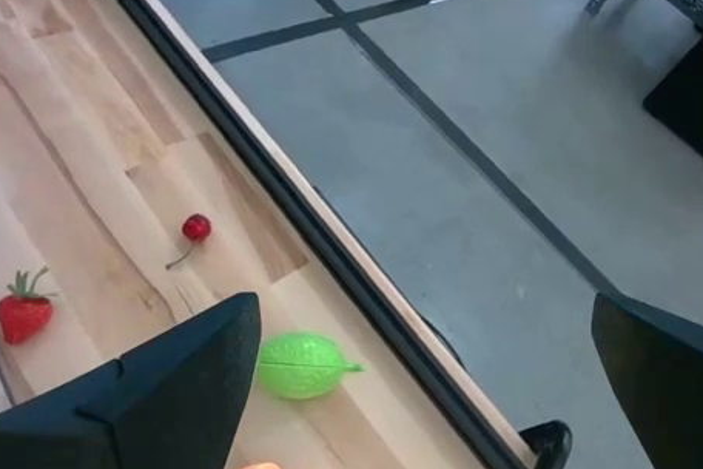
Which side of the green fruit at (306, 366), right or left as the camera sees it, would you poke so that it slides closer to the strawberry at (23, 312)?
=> right
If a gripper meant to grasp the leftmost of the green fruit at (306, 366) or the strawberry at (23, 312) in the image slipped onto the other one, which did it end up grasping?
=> the green fruit
